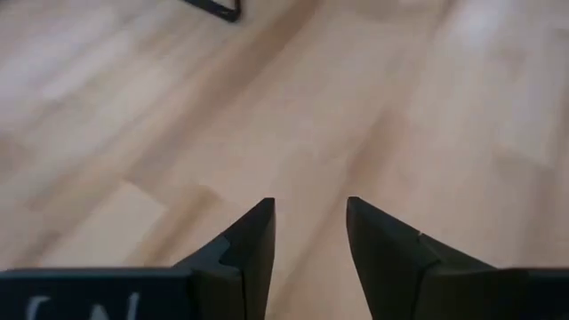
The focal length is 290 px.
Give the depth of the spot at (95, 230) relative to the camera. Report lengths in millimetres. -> 186 mm
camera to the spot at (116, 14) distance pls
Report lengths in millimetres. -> 284 mm
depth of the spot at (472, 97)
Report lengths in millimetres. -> 257 mm
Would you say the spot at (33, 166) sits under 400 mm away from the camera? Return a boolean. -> True
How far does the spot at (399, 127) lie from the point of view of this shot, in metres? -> 0.237 m
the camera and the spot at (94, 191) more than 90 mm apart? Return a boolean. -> True
